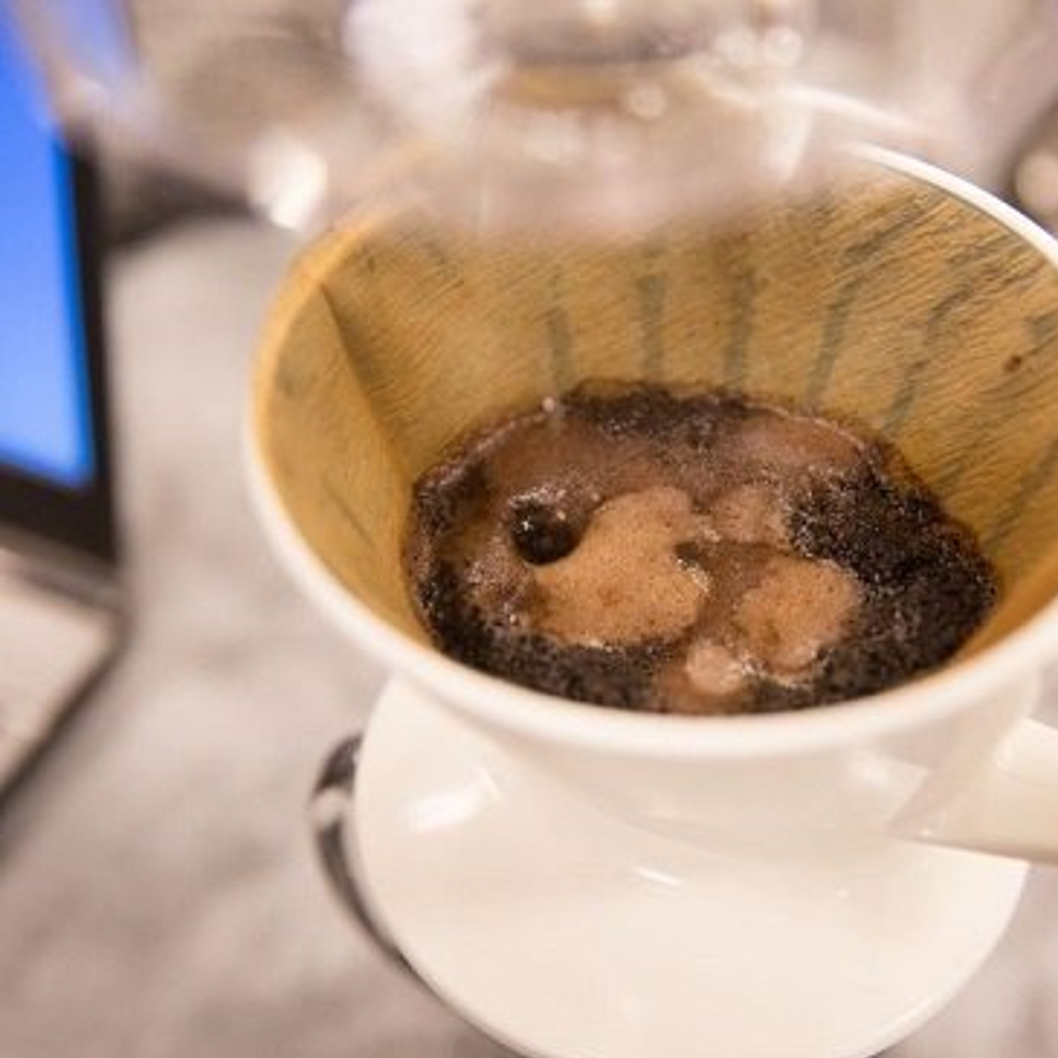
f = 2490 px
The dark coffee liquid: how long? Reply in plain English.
It measures roughly 77 millimetres.
